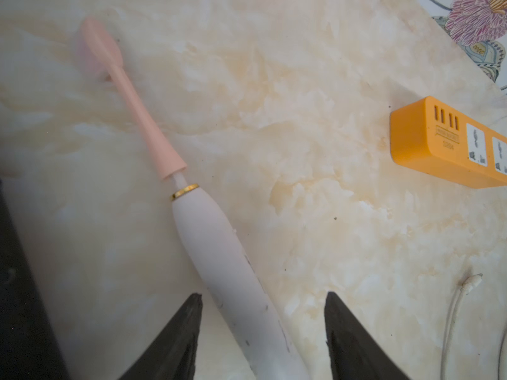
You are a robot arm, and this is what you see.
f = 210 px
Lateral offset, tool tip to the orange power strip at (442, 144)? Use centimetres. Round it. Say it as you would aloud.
fifteen centimetres right

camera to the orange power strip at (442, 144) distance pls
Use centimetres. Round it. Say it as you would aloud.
seventeen centimetres

